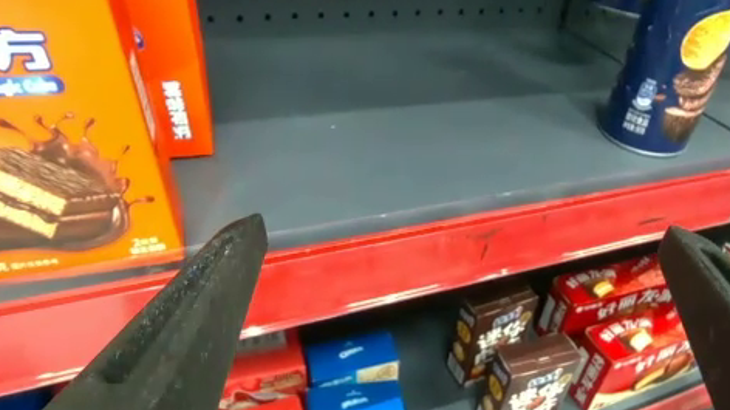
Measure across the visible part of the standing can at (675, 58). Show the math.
Physical span ≈ 6.4 cm
Endpoints: (632, 40), (719, 77)
Span in the image = √((719 - 632)² + (77 - 40)²) = 95 px
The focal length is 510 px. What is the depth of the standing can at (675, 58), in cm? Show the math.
Distance from the camera = focal length × physical span / span in the image = 510 × 6.4 / 95 = 34.4 cm
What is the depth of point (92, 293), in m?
0.231
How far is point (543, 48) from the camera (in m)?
0.522
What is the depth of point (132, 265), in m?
0.235
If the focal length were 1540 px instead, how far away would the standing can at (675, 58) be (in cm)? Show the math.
Distance from the camera = focal length × physical span / span in the image = 1540 × 6.4 / 95 = 103.7 cm
